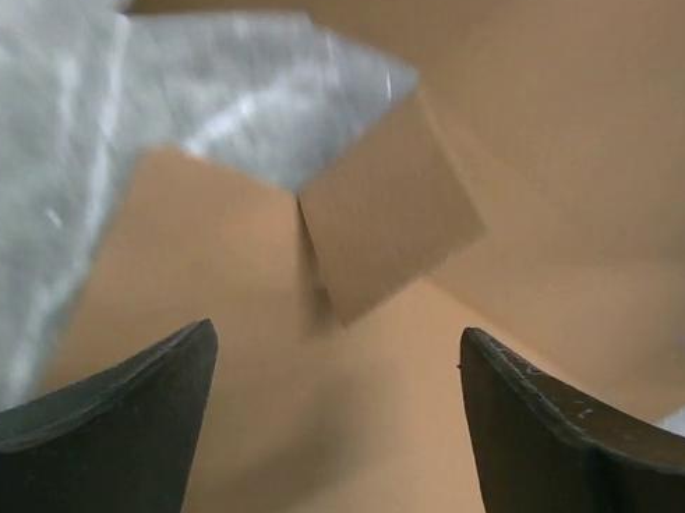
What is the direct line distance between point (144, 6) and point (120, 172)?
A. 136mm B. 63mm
B

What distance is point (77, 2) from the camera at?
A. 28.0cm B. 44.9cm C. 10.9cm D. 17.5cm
D

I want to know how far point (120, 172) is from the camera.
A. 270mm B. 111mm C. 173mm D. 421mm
C

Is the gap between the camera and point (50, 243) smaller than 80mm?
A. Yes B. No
B

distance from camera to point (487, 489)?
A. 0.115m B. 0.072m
A

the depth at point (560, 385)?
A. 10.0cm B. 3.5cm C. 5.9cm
A

